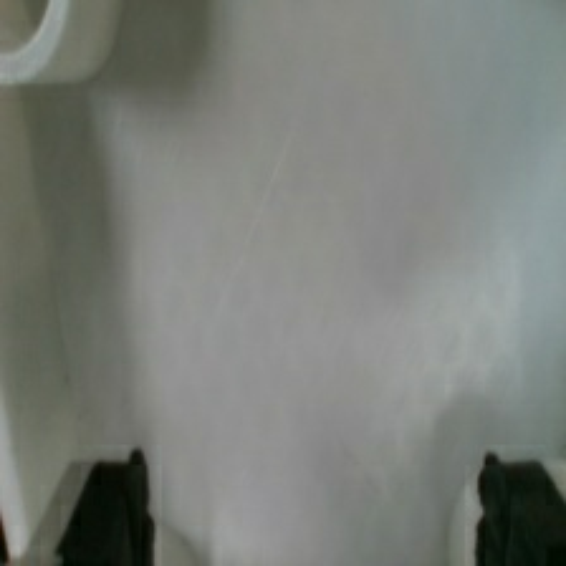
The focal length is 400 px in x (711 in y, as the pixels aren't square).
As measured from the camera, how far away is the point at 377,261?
0.117m

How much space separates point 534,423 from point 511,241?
0.034 metres

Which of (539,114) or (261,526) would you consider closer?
(539,114)

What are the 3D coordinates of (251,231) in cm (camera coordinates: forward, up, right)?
(11.7, 0.8, -1.1)

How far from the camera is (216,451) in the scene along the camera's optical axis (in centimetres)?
13.0

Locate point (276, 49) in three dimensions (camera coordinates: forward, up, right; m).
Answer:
(0.109, 0.035, -0.003)

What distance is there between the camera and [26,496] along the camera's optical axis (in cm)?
10.9

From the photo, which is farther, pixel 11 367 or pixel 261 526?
pixel 261 526

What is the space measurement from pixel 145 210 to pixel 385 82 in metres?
0.072

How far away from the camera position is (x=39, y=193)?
118 millimetres

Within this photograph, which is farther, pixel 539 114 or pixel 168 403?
pixel 168 403

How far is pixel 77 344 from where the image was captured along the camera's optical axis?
12.6cm

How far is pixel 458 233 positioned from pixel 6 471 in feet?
0.417

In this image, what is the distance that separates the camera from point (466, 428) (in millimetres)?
123

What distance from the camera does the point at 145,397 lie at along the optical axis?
128 millimetres

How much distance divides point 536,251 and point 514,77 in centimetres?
2.9

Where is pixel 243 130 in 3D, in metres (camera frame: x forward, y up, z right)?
(0.113, 0.024, -0.012)

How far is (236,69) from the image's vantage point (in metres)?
0.110

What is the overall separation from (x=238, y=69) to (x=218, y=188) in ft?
0.065

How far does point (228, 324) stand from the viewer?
0.402ft

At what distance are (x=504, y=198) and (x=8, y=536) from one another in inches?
5.77
